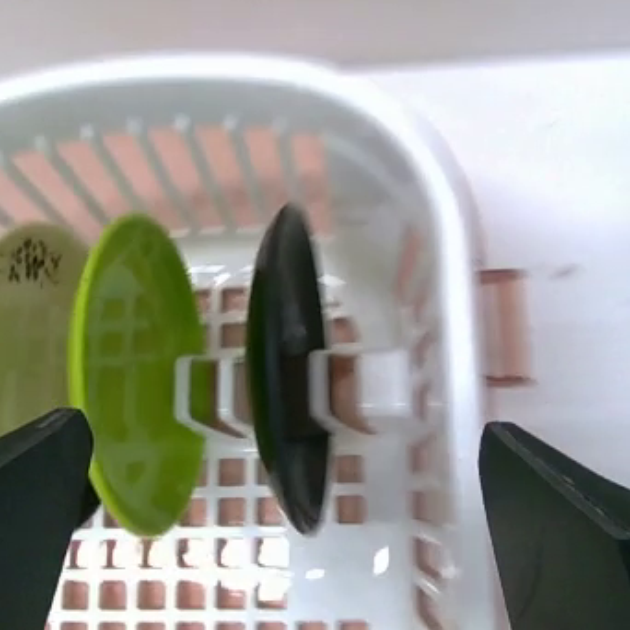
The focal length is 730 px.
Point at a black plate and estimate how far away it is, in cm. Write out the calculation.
Position in the image: (286, 325)
Endpoints: (280, 211), (291, 524)
Apparent span = √((291 - 280)² + (524 - 211)²) = 313 px
Real span ≈ 13.1 cm
Depth = focal length × real span / apparent span = 730 × 13.1 / 313 = 30.6 cm
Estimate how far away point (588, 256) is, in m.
0.423
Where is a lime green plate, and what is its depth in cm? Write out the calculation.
Position in the image: (135, 314)
Endpoints: (136, 216), (136, 533)
Apparent span = 533 - 216 = 317 px
Real span ≈ 14.0 cm
Depth = focal length × real span / apparent span = 730 × 14.0 / 317 = 32.2 cm
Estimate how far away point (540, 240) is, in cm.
42.9
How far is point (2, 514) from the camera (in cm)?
11.2
